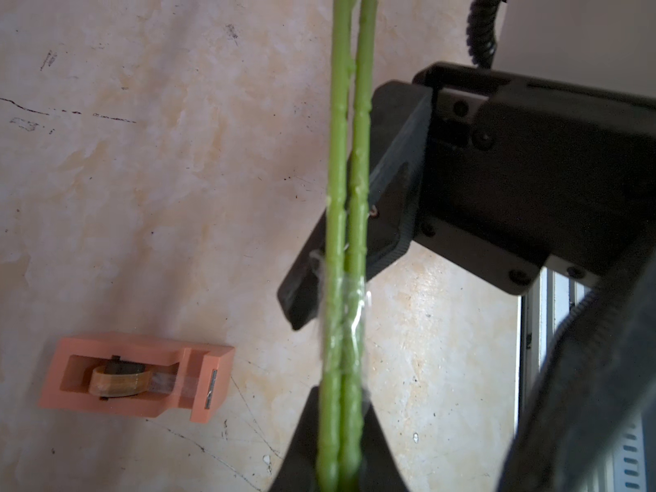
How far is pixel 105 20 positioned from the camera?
0.318 meters

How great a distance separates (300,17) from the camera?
35.3 centimetres

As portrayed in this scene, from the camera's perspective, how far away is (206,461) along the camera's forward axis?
9.65 inches

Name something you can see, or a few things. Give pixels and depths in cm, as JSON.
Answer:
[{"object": "tabletop", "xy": [109, 171], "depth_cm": 28.5}, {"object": "tape dispenser", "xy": [134, 374], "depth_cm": 20.2}, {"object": "bouquet stems", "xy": [337, 171], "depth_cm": 6.8}]

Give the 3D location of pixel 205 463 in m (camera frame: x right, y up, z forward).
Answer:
(-0.106, -0.177, 0.245)

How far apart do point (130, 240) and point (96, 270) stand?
3.8 cm

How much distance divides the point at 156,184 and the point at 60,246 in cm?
9.7

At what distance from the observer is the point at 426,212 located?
120 millimetres

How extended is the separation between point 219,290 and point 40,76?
0.284 metres

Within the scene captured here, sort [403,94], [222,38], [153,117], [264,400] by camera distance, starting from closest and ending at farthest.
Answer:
[403,94] → [264,400] → [153,117] → [222,38]

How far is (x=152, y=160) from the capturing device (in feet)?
0.959

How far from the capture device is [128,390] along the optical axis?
0.198 metres

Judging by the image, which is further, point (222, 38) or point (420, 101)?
point (222, 38)

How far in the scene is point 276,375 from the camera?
26.5 centimetres

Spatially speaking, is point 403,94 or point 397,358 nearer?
point 403,94

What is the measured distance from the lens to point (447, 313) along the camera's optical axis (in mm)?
298

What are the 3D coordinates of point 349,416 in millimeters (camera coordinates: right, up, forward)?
(5, -37, 64)

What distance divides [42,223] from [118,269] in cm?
8.1
